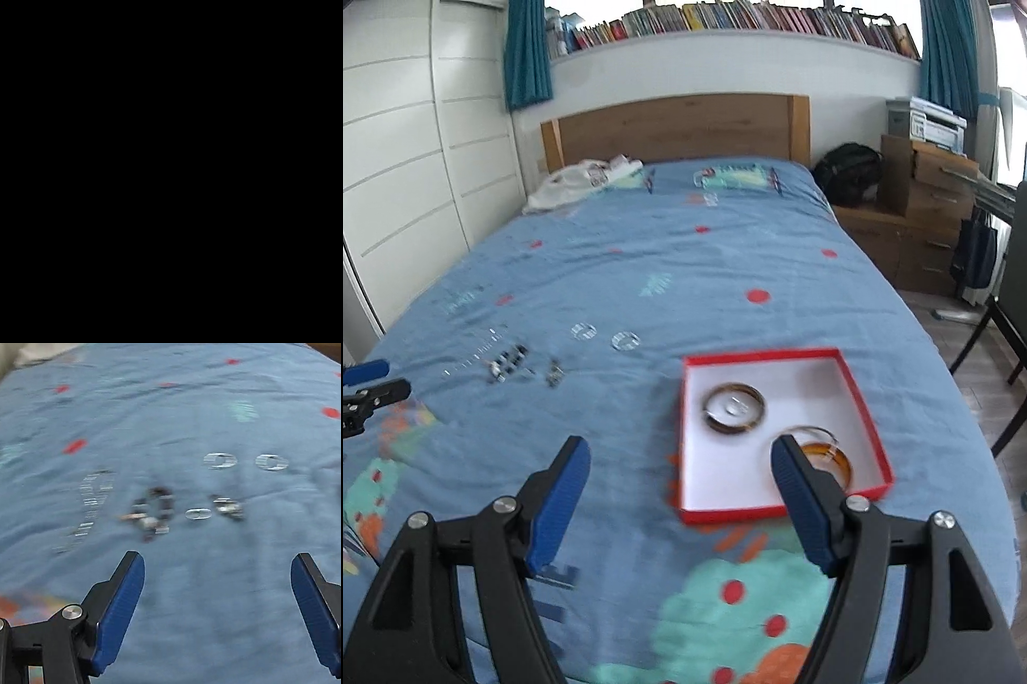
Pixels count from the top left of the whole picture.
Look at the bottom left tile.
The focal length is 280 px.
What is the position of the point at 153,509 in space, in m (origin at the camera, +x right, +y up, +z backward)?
(-0.024, 0.004, -0.388)

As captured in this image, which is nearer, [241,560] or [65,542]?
[241,560]

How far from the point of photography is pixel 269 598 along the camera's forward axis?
0.284 metres

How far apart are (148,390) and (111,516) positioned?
0.414 metres

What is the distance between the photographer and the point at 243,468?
0.424m

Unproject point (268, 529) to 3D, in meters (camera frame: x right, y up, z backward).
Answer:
(0.123, -0.022, -0.342)

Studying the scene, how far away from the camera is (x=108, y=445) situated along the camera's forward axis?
0.513 m

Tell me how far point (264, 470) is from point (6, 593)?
423mm

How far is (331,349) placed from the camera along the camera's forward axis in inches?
50.85

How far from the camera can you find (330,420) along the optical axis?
1.630 ft

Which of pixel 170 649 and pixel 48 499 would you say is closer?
pixel 170 649

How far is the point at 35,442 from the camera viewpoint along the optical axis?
1.872ft

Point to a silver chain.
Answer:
[88, 506]

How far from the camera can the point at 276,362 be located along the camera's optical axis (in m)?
0.752

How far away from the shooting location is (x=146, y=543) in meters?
0.355

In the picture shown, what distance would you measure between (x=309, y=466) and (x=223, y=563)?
0.747ft

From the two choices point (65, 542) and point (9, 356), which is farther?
point (9, 356)

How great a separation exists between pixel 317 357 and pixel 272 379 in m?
0.371

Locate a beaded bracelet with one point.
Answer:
[153,513]
